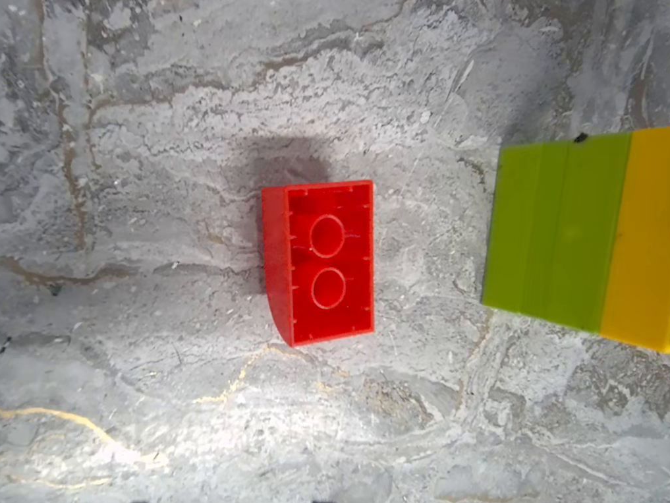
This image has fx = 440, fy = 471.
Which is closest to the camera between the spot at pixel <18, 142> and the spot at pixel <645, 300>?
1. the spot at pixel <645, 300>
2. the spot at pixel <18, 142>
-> 2.
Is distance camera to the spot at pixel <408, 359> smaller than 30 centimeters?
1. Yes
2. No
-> 1.
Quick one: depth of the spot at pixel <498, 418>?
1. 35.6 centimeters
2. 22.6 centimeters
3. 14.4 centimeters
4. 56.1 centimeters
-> 2.
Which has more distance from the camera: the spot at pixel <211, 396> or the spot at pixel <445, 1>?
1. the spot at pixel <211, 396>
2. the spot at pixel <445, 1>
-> 2.
